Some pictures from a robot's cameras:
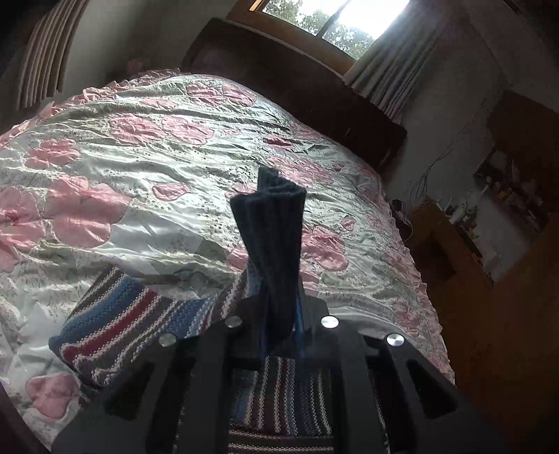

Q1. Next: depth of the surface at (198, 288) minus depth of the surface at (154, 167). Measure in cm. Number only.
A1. -10.7

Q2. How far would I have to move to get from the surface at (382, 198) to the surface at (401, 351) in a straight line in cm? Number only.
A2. 136.3

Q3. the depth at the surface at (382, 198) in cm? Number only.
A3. 125.8

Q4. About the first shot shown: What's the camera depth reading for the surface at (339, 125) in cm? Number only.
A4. 138.9

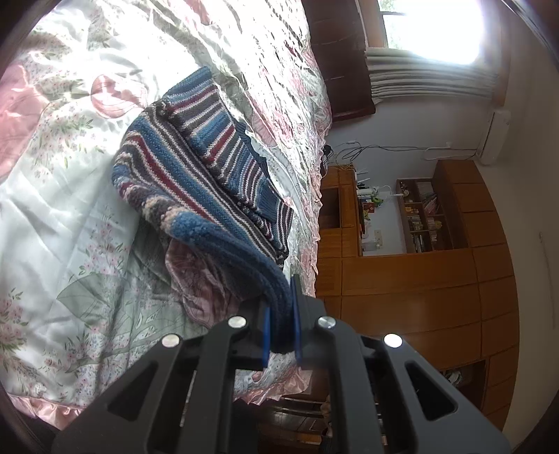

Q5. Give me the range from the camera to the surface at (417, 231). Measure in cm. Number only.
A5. 219.7

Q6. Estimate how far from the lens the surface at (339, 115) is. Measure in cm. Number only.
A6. 176.2

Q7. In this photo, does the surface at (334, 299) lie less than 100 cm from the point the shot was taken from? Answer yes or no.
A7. no

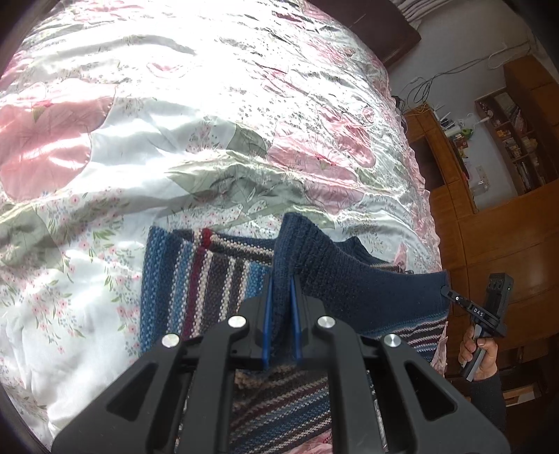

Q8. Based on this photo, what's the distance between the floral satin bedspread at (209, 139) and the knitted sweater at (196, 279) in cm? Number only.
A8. 16.9

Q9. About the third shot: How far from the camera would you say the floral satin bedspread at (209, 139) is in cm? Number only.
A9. 24.3

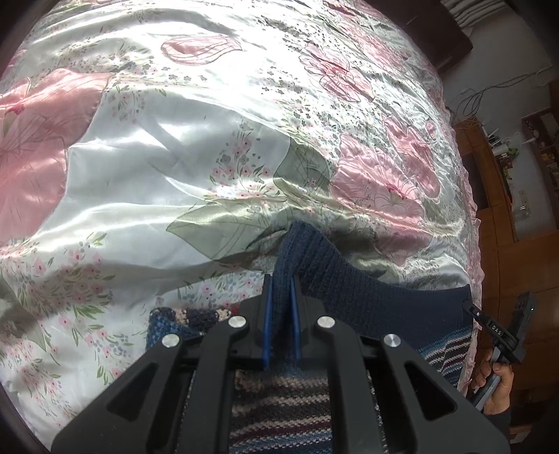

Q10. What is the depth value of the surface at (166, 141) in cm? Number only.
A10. 12.2

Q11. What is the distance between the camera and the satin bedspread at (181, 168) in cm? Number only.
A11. 13.5

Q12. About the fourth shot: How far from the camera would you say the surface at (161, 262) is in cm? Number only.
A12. 11.3

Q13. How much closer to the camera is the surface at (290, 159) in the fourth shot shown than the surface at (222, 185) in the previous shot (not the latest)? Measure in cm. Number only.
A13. 4.7

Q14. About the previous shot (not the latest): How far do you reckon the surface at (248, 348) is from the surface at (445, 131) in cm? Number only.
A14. 226.2

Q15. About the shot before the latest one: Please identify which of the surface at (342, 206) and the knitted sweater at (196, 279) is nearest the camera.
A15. knitted sweater at (196, 279)

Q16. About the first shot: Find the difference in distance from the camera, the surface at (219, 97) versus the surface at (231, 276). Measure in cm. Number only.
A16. 52.0

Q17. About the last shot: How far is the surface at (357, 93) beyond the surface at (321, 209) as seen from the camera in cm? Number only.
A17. 11.5

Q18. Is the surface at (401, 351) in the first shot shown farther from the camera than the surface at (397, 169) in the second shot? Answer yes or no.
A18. no

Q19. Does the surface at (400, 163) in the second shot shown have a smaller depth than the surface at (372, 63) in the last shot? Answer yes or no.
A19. no

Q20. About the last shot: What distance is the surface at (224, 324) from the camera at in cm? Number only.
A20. 7.4

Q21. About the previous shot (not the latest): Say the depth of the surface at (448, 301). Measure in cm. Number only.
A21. 29.9

